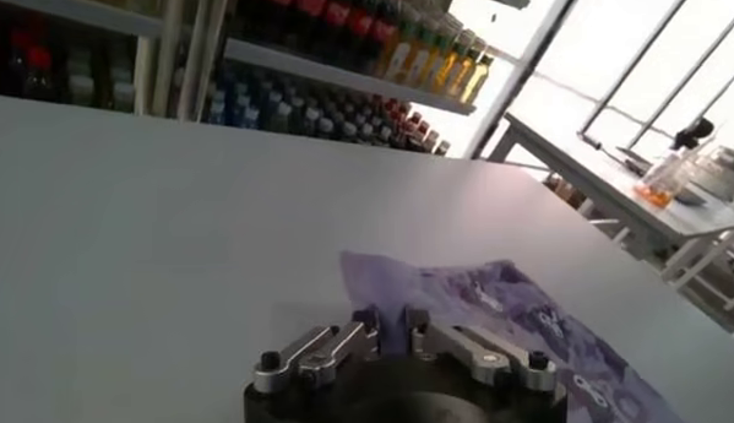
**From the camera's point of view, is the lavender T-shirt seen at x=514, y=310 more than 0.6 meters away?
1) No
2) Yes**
1) No

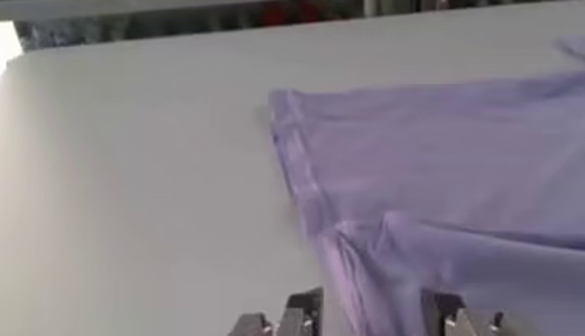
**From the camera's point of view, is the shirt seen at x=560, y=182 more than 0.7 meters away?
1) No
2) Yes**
1) No

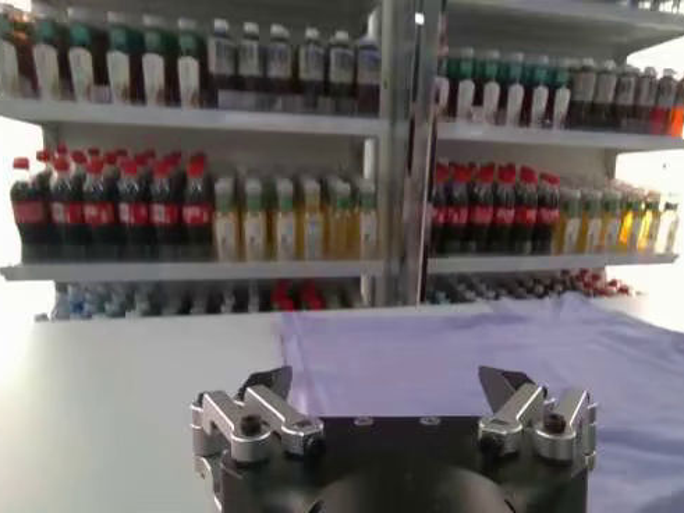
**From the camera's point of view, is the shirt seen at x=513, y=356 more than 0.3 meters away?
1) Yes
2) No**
1) Yes

